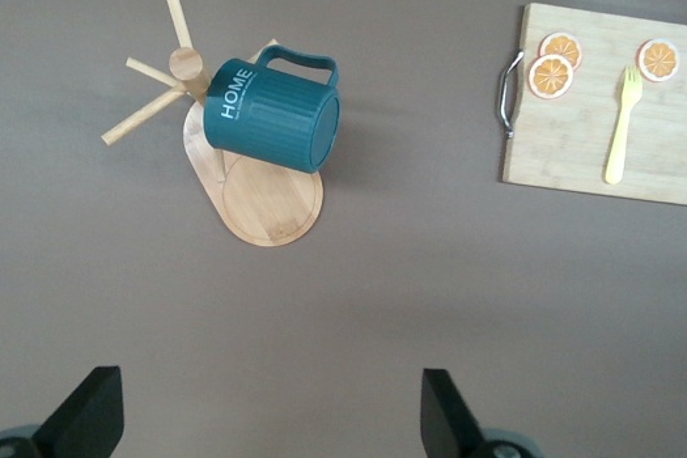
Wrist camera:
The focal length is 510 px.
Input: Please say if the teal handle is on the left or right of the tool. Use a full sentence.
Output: To line up with the teal handle, the gripper must shift left.
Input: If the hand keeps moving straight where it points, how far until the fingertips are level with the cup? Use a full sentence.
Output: The gripper's remaining advance to be level with the cup is 25 cm.
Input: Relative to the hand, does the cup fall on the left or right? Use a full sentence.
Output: The cup lies to the gripper's left.
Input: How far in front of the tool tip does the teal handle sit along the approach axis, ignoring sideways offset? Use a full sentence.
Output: The forward distance from the fingertips along the gripper's pointing direction to the teal handle is 30 cm.
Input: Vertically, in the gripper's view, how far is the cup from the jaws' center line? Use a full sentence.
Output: In the wrist camera image, the vertical offset of the cup from the gripper's pointing line is 11 cm up.
